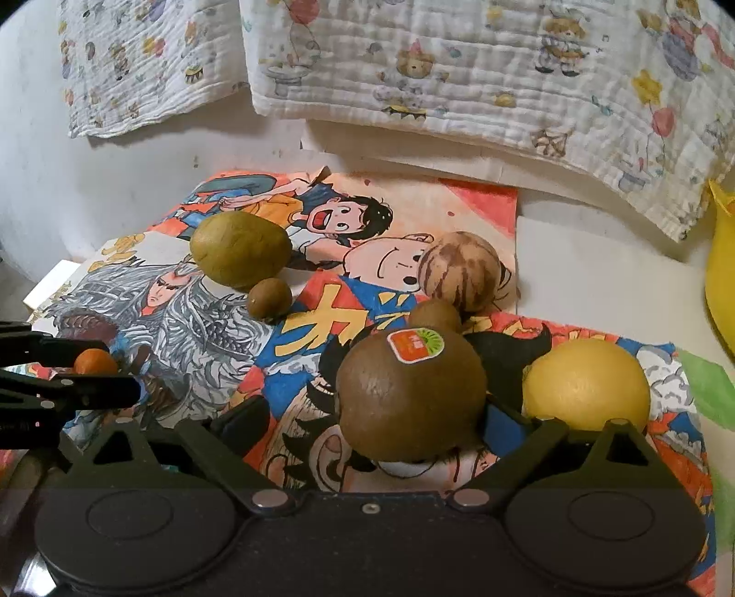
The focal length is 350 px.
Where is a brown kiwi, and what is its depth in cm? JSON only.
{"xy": [409, 402], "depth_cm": 11.8}
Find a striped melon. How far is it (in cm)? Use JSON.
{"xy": [460, 268], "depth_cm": 18.7}
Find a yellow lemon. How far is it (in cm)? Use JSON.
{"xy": [588, 382], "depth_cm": 11.6}
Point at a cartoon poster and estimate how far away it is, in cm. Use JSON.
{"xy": [361, 227], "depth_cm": 29.1}
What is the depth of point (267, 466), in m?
0.14
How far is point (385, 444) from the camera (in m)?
0.12
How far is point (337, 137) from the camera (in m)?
0.30
